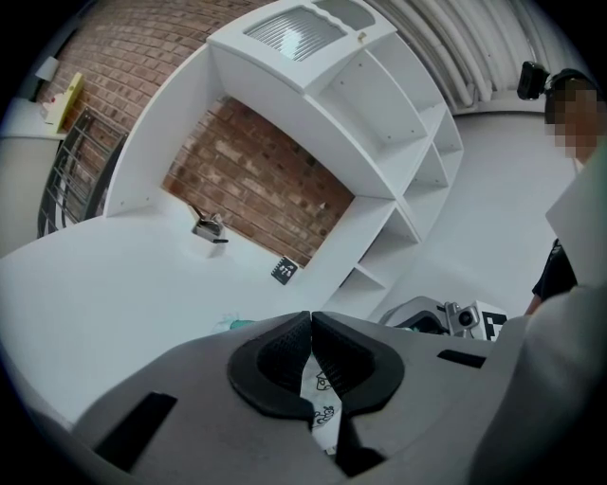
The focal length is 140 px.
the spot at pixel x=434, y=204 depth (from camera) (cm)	54.6
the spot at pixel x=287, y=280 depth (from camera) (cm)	58.2
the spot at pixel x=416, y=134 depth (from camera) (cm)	40.8
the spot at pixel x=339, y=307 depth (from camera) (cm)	71.5
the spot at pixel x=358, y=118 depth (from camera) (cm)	51.3
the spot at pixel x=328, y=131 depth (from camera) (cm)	32.3
